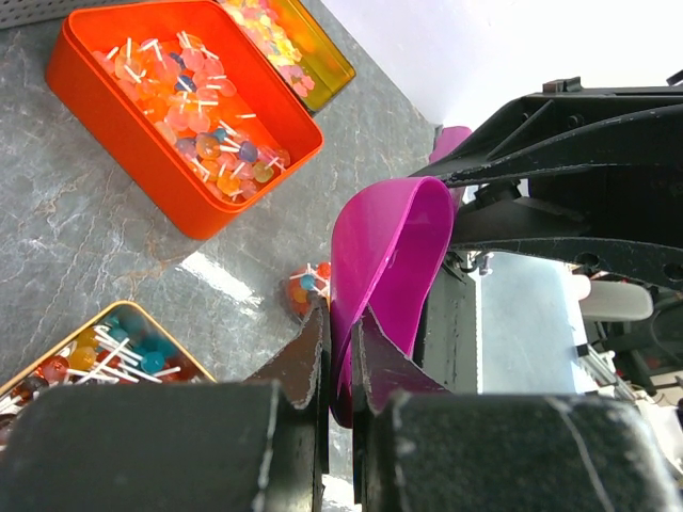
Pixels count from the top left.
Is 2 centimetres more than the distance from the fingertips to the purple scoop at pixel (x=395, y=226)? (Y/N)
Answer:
N
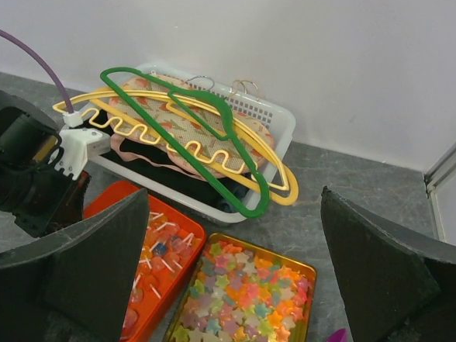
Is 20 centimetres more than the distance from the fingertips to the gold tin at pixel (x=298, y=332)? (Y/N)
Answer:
N
